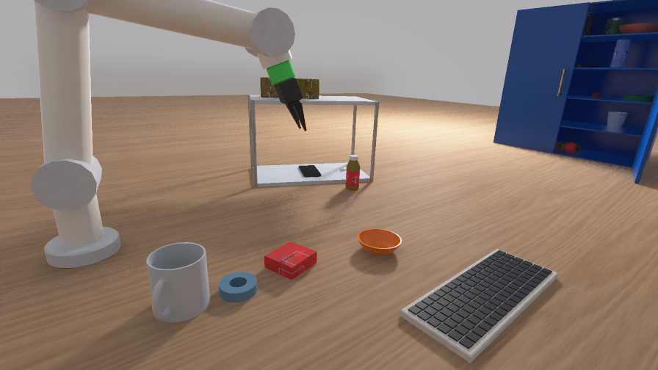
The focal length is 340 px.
Input: Do you think the phone seen at 309,171 or the mug seen at 178,283 is closer to the camera?
Output: the mug
Input: Do you think the surface at 227,240 or the surface at 74,214 is closer to the camera?
Output: the surface at 74,214
Input: Do you think the bowl seen at 379,241 or the surface at 170,264 is closer to the camera?
Output: the surface at 170,264
Input: Do you think the surface at 258,307 or the surface at 299,269 is closer to the camera?
Output: the surface at 258,307
Input: Do you think the surface at 367,225 or the surface at 145,167 is closer to the camera?
Output: the surface at 367,225
Input: How far do you reckon the phone seen at 309,171 is from the surface at 299,269, in cm? Roughly is fine.
Output: 69cm
Input: Between the bowl seen at 379,241 and the mug seen at 178,283, what's the distance, in cm? Roughly is fine.
Output: 47cm
Input: I'm wondering how far the surface at 367,225 is from the surface at 74,214. (in cm) Roughly is fine.
Output: 67cm
